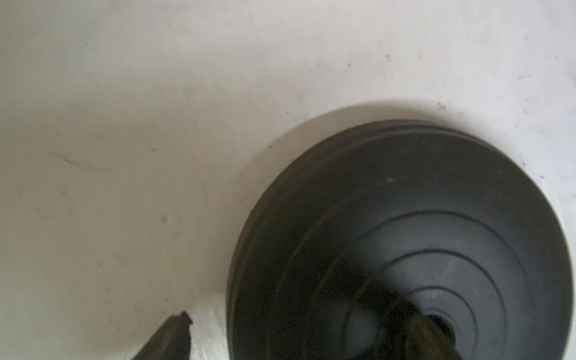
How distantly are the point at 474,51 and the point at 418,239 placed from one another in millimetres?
60

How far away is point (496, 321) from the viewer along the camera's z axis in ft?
0.335

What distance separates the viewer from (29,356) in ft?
0.371

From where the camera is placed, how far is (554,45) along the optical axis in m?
0.106

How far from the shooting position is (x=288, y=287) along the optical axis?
3.82 inches

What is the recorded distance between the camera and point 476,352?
0.337 ft

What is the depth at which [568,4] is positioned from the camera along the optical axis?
10.3 cm

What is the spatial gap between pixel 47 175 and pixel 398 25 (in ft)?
0.371

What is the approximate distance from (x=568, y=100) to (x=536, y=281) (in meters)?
0.058

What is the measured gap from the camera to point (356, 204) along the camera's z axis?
0.094 meters

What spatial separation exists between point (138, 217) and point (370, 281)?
0.233 ft

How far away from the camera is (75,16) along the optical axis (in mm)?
93

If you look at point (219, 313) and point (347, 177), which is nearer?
point (347, 177)

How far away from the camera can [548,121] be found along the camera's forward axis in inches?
4.38

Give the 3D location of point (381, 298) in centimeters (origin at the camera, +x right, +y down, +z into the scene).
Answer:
(2.6, 3.1, 9.7)

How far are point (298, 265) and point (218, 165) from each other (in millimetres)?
37

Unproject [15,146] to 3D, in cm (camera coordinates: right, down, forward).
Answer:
(-7.8, -0.9, 9.9)

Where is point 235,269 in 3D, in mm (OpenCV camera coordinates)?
(-16, 25, 106)

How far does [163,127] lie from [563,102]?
13.2 cm
